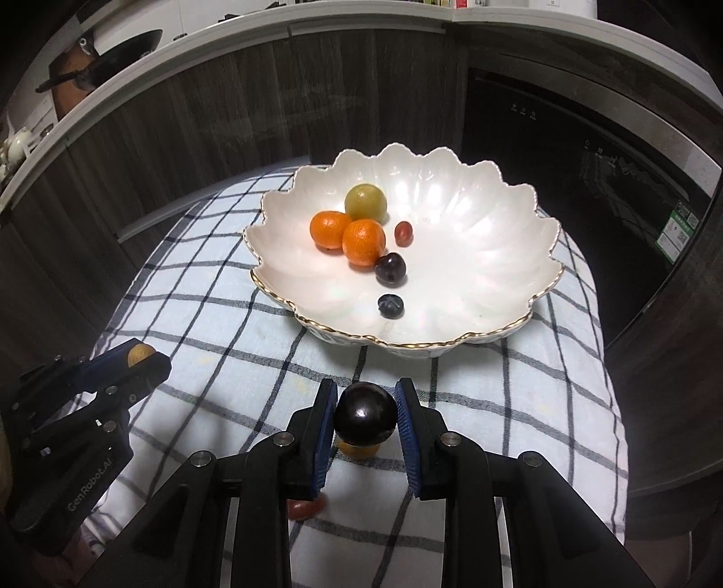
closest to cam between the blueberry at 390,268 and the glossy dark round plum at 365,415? glossy dark round plum
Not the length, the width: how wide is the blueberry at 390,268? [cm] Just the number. 2.8
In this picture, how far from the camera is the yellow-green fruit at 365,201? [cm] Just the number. 27.9
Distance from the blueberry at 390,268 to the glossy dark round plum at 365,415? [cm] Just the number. 15.6
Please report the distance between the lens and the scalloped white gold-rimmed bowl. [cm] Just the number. 26.7
